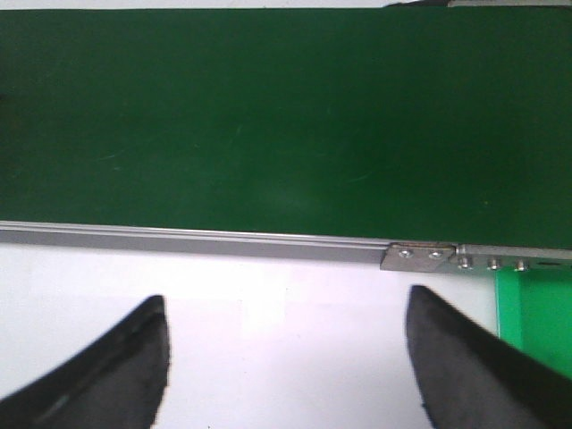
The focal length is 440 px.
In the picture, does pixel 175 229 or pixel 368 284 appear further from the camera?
pixel 368 284

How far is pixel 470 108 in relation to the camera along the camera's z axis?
0.26 meters

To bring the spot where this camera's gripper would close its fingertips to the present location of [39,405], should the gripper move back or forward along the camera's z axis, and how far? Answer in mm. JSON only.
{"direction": "back", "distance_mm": 48}

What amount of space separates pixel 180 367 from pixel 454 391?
0.24m

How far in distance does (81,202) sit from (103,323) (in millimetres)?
98

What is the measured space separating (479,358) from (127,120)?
0.25m

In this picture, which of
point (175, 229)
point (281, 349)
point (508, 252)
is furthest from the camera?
point (281, 349)

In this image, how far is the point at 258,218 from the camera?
24.9cm

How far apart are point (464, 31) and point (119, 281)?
284 millimetres

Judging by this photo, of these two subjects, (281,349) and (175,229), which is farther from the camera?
(281,349)

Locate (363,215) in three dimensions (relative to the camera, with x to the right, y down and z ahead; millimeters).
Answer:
(44, 6, 244)

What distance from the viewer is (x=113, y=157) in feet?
0.88

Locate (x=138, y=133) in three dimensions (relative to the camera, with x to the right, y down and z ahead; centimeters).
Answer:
(-8.9, -4.3, 27.2)

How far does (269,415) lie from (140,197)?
0.527 feet

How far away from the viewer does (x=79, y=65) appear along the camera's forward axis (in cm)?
29.1

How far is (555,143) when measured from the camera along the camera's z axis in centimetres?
24.6

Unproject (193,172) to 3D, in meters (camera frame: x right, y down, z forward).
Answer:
(-0.053, -0.019, 0.261)

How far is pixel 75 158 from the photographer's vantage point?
0.889 feet

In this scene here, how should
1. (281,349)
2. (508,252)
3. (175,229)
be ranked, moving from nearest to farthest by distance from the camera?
(508,252)
(175,229)
(281,349)

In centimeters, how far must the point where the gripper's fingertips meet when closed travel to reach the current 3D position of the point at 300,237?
12.8

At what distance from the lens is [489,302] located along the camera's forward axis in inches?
11.50

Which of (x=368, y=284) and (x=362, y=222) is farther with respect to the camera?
(x=368, y=284)

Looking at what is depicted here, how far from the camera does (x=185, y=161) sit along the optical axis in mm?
264

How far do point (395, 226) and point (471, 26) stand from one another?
138 millimetres

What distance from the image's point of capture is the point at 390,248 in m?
0.24

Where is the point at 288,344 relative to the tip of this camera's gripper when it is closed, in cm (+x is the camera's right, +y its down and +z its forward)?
(0.0, 6.2, 18.0)

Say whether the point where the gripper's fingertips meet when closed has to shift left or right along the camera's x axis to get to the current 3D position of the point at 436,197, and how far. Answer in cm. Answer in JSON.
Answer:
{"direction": "right", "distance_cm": 8.1}
